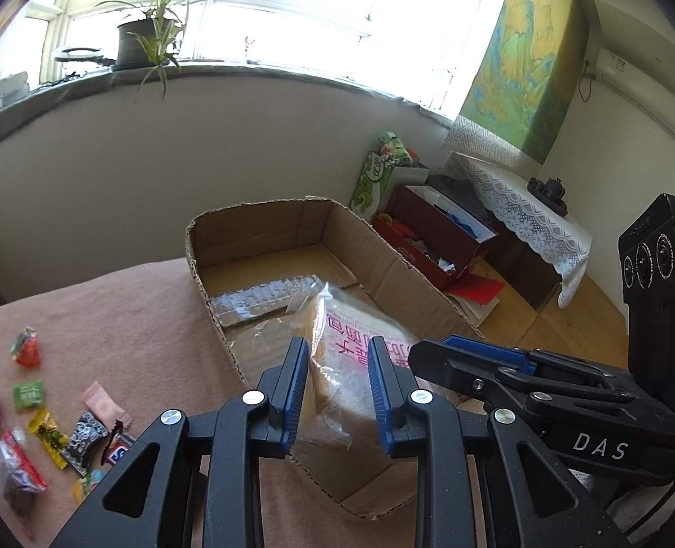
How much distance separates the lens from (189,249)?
195mm

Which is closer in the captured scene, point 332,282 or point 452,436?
point 452,436

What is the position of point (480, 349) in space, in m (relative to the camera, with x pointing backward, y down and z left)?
(-0.138, 0.043, -0.081)

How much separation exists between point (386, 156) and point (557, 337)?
922 mm

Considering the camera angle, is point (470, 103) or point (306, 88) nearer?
point (306, 88)

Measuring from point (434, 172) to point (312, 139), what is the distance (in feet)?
1.96

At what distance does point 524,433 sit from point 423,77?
6.915ft

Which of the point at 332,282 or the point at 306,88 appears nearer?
the point at 332,282

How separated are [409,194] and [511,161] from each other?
3.428ft

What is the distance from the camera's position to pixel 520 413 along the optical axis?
65 millimetres

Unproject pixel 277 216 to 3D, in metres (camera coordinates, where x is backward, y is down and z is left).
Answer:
(-0.280, -0.060, 0.063)

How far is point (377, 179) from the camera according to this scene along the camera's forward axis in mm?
809

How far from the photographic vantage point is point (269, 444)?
2.57 inches

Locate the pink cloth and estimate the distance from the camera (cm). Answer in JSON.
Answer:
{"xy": [121, 326], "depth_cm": 18.6}

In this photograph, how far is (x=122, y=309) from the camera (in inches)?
7.75

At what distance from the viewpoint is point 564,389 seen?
0.212 ft

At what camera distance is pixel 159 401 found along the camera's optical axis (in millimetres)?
157

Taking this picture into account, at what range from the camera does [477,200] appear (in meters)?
0.98

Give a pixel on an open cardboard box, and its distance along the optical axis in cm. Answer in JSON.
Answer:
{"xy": [264, 227], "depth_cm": 28.0}
